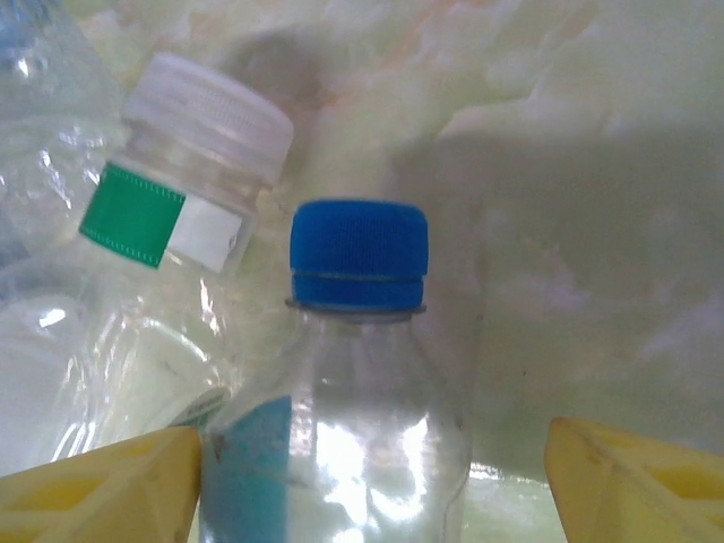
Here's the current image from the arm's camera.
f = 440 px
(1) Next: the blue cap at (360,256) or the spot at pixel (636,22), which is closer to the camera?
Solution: Between the blue cap at (360,256) and the spot at pixel (636,22), the one closer to the camera is the blue cap at (360,256).
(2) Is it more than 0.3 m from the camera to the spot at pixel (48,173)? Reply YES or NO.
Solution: NO
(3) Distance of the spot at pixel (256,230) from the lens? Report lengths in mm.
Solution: The distance between the lens and the spot at pixel (256,230) is 140 mm.
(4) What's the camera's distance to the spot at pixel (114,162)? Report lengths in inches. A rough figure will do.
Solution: Relative to the camera, the spot at pixel (114,162) sits at a depth of 4 in.
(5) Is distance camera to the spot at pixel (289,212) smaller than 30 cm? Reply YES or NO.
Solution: YES
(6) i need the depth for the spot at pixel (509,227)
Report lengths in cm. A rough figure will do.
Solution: The camera sees the spot at pixel (509,227) at a depth of 12 cm.
